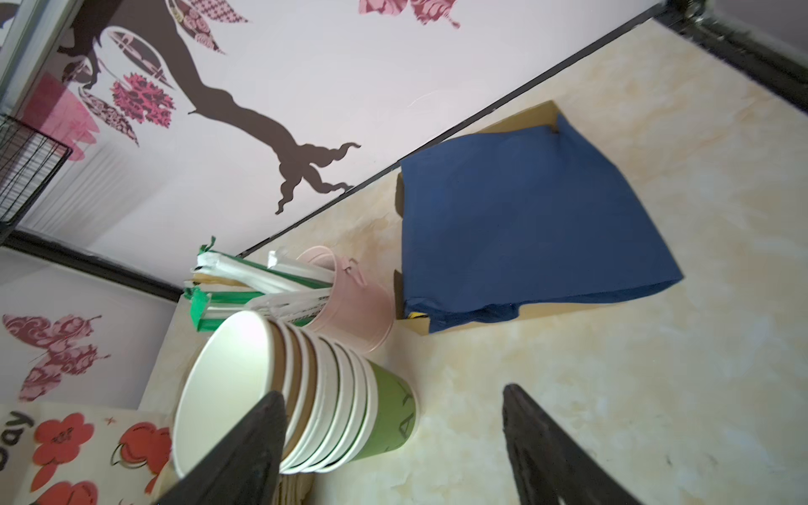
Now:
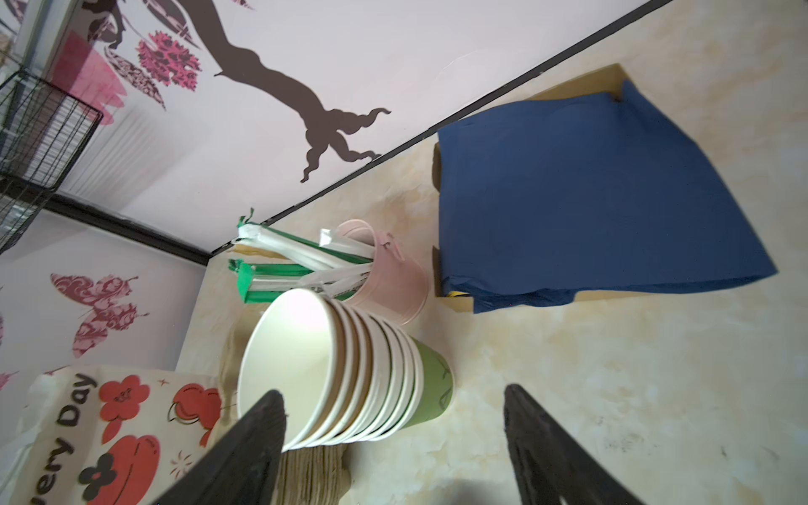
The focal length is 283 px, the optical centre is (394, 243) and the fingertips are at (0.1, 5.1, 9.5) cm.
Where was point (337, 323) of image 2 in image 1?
[278, 342]
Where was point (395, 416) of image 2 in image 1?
[343, 443]
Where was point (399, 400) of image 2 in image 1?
[347, 425]
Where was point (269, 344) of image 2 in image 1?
[215, 370]
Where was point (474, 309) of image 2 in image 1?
[430, 329]
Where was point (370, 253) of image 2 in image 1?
[330, 278]
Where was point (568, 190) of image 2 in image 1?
[514, 212]
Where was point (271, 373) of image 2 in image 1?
[216, 400]
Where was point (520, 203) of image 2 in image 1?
[473, 225]
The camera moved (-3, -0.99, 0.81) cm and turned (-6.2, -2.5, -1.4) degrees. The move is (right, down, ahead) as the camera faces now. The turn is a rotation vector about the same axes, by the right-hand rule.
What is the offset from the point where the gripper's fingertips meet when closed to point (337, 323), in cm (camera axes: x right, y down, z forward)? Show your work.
Same point in image 1: (278, 342)
Lens distortion: small
Corrected for the turn = (278, 342) rotated by (6.2, 2.5, 1.4) degrees = (294, 305)
Parallax in x = 294 - 337 = -43 px
Pixels from centre = 294 - 394 = -100 px
Depth = (focal length · move right - pixels from centre · move ahead) / parallax = (283 · (-3) - (-100) · 0.81) / (-43) = (-849 - (-81)) / (-43) = -768 / (-43) = 17.9 cm
Right of the camera ≈ -3.6 cm
Down from the camera ≈ 4.7 cm
Offset = (right, down, depth) - fingertips = (-3.6, 4.7, 17.9) - (0.1, 5.1, 9.5) = (-3.7, -0.4, 8.4) cm
If I closed now, would that point be between the fingertips? no
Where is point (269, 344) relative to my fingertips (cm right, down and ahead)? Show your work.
Same point in image 1: (215, 370)
Lens distortion: small
Corrected for the turn = (215, 370) rotated by (6.2, 2.5, 1.4) degrees = (236, 328)
Parallax in x = 236 - 269 = -33 px
Pixels from centre = 236 - 394 = -158 px
Depth = (focal length · move right - pixels from centre · move ahead) / parallax = (283 · (-3) - (-158) · 0.81) / (-33) = (-849 - (-127.98)) / (-33) = -721.02 / (-33) = 21.8 cm
Right of the camera ≈ -9.6 cm
Down from the camera ≈ 7.3 cm
Offset = (right, down, depth) - fingertips = (-9.6, 7.3, 21.8) - (0.1, 5.1, 9.5) = (-9.7, 2.2, 12.3) cm
If I closed now, would that point be between the fingertips? no
